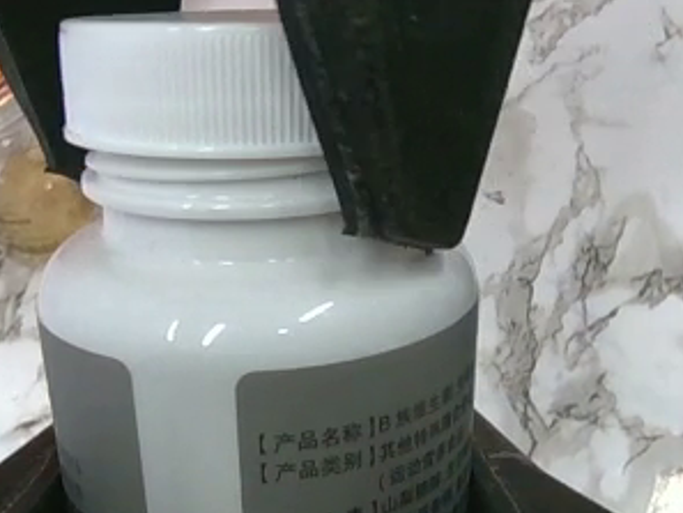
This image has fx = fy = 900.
how far away is the spot at pixel (x=382, y=504) from the camera in this shot
A rough figure will do.
approx. 9 centimetres
In terms of distance from the camera, does the spot at pixel (x=580, y=100) exceed the spot at pixel (x=302, y=198)? Reply YES or NO.
YES
Check the photo: how much farther is the spot at pixel (x=509, y=320) than the spot at pixel (x=100, y=435)? A rough figure will do.
approx. 27 centimetres
Range to the spot at pixel (x=19, y=83)? A rough figure will do.
approx. 10 centimetres
From where this photo was taken, how far away is the spot at pixel (x=274, y=111)? A rough figure will do.
approx. 8 centimetres
Kindly provide the distance between the spot at pixel (x=382, y=504) and the spot at pixel (x=274, y=111). A rough figure will do.
approx. 4 centimetres
How far off is the spot at pixel (x=100, y=435) from the spot at pixel (x=580, y=100)? A rough figure will do.
approx. 36 centimetres
